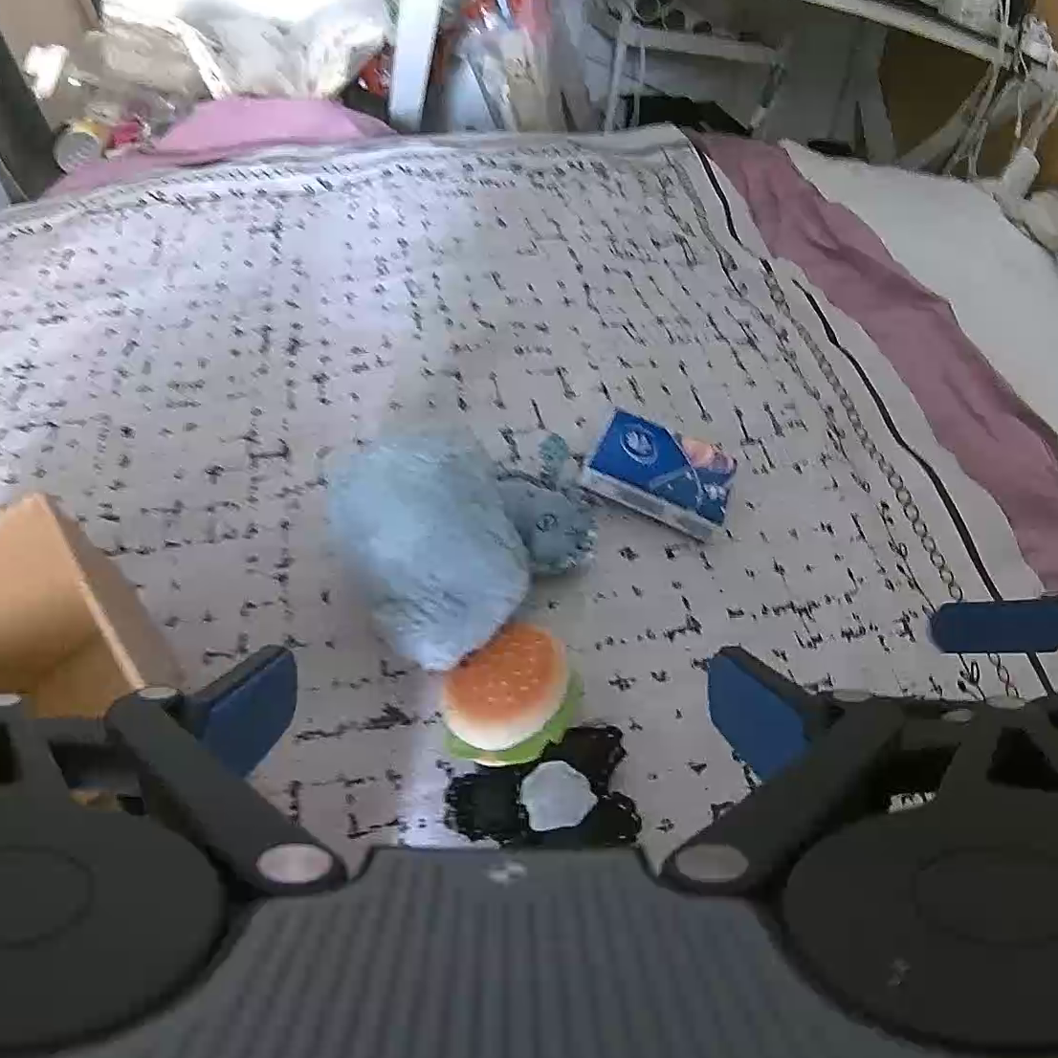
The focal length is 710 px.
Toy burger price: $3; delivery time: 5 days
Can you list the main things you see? Blue plush, toy burger, blue packet, cardboard box, patterned sheet
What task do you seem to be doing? Picking up items from a bed
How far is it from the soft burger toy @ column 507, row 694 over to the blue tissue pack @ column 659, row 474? about 5.5in
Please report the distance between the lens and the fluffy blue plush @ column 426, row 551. about 9.9in
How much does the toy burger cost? The toy burger costs $3.
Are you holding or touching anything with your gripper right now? No, my gripper is open and isn't holding anything.
